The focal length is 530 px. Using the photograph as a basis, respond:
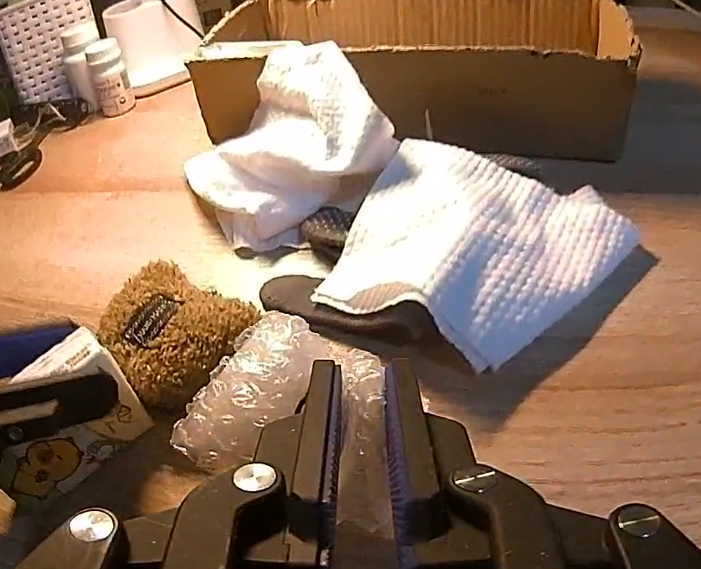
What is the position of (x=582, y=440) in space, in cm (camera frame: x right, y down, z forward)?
(7.8, 5.5, 16.6)

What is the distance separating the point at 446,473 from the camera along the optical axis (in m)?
0.086

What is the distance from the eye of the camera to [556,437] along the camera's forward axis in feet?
0.552

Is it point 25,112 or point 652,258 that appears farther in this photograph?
point 25,112

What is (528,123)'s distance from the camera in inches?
10.42

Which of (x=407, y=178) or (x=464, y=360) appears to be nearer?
(x=464, y=360)

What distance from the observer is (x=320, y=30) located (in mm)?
375

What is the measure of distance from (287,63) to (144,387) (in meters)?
0.177

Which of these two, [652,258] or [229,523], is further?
[652,258]

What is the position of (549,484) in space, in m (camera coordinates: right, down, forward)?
(0.064, 0.066, 0.157)

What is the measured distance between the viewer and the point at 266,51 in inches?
11.70

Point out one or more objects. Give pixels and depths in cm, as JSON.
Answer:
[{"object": "open cardboard box", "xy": [455, 93], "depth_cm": 26.2}, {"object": "lit desk lamp", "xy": [148, 33], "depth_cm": 42.8}, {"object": "dark cloth", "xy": [369, 318], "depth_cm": 20.4}, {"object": "white basket", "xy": [31, 41], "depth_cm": 38.7}]

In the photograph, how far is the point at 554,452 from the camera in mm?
165

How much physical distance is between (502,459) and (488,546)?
101 mm

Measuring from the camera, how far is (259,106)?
0.965 ft

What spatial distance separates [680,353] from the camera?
0.180 m

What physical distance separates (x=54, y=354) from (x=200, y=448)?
0.197 ft

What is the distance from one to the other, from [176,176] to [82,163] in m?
0.097
